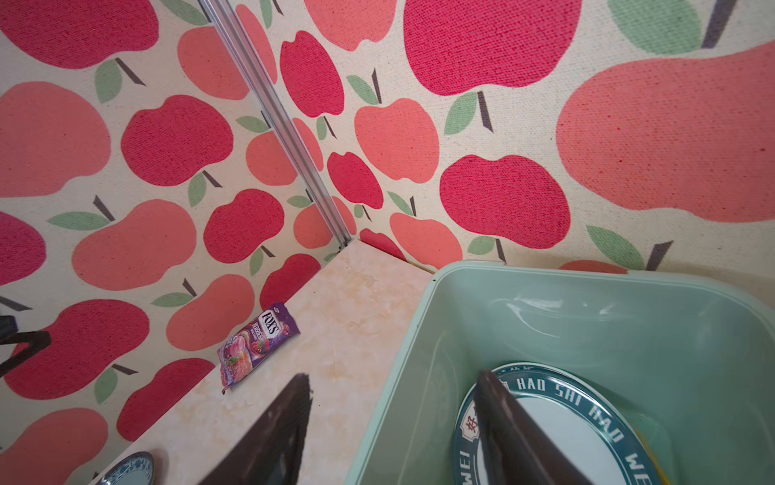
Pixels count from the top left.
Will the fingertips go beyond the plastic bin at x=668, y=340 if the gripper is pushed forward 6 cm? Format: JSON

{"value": false}

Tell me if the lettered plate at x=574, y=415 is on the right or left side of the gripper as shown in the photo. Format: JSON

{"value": "right"}

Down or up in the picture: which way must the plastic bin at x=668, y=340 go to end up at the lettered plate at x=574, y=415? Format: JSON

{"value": "down"}

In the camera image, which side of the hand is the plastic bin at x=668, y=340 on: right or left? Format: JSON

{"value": "right"}

